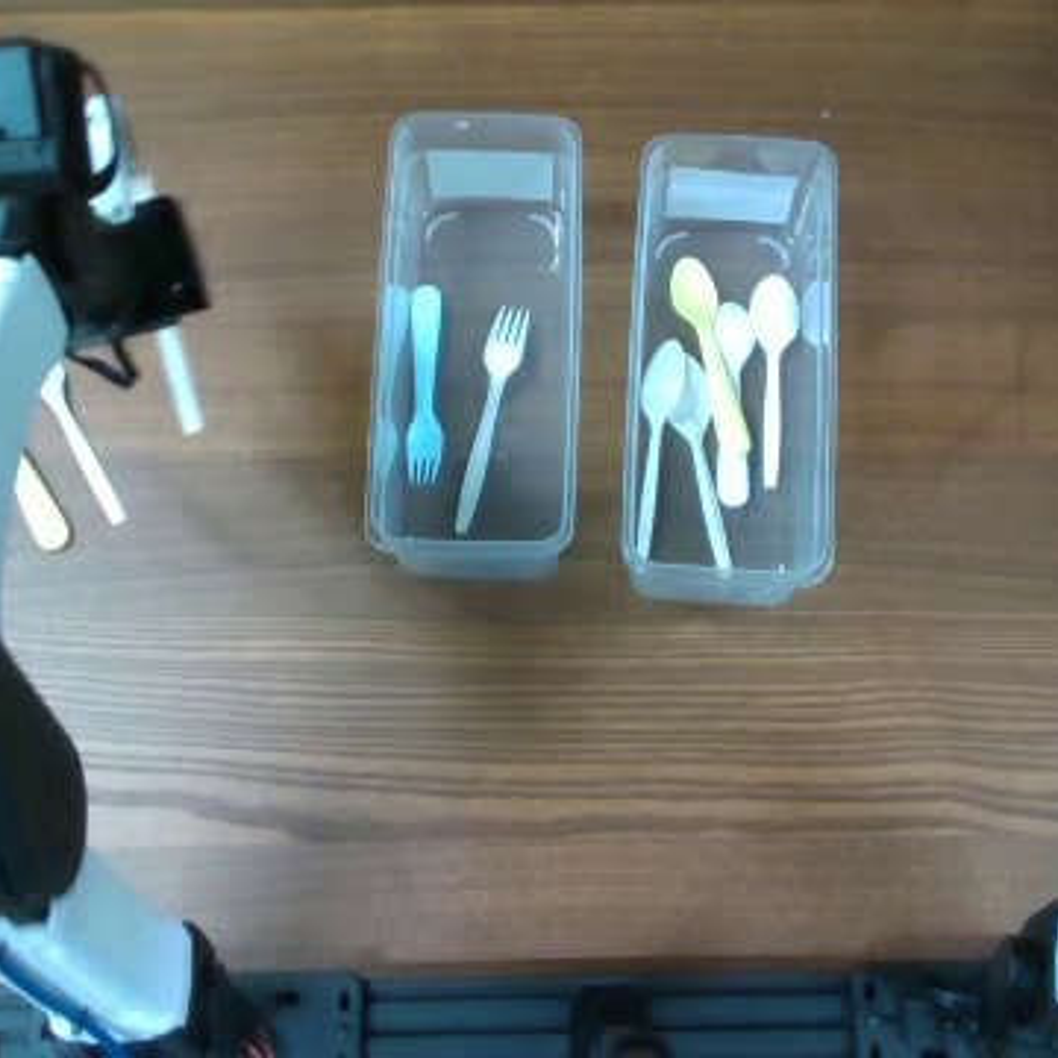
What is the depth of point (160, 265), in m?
0.744
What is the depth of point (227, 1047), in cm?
71.2
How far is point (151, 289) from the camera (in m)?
0.744
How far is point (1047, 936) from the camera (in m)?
0.703
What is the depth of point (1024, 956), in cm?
70.9
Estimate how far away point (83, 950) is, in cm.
57.0
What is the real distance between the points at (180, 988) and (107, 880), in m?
0.100
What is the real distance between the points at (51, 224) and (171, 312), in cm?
17.2
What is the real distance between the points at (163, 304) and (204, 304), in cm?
2.2
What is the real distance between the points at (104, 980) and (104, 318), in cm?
33.6
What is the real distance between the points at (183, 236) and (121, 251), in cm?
5.1
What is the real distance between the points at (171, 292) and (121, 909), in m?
0.332
